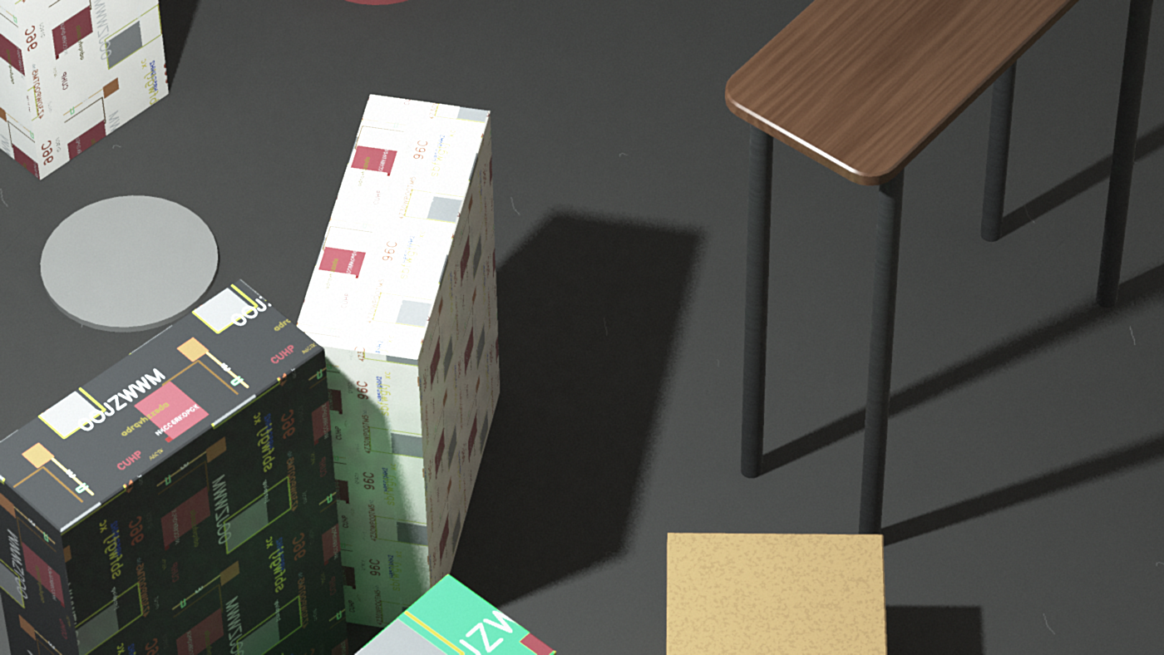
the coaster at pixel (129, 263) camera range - 7.6 feet
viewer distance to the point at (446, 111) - 7.0 feet
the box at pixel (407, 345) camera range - 6.6 feet
